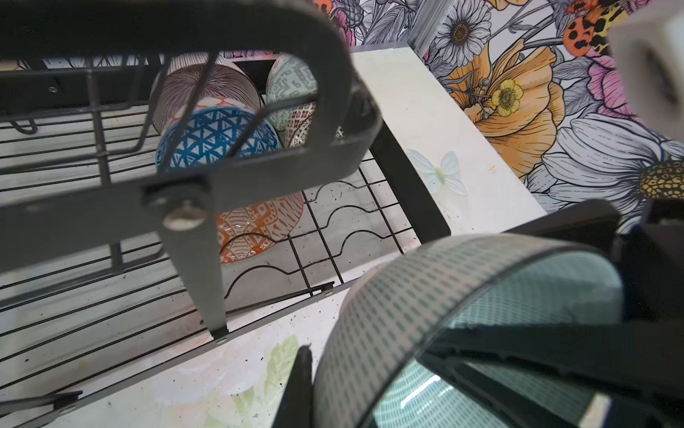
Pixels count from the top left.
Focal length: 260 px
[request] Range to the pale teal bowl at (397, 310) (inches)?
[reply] 2.4
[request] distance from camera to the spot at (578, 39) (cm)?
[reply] 45.1
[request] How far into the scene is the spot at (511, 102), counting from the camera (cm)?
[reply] 55.5
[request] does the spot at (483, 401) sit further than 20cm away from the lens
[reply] no
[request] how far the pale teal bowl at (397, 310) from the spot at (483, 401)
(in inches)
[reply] 3.0
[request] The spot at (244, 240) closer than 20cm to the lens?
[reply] no
